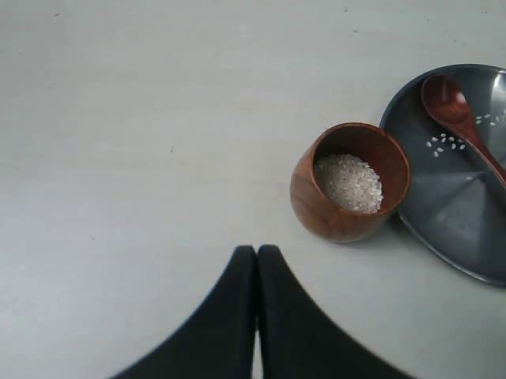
how wide the bowl at [337, 224] is? (in m) No need to be exact. Just the number.
Answer: 0.09
Which one is closer to the lens, the bowl at [337, 224] or the spoon at [443, 99], in this image?
Answer: bowl
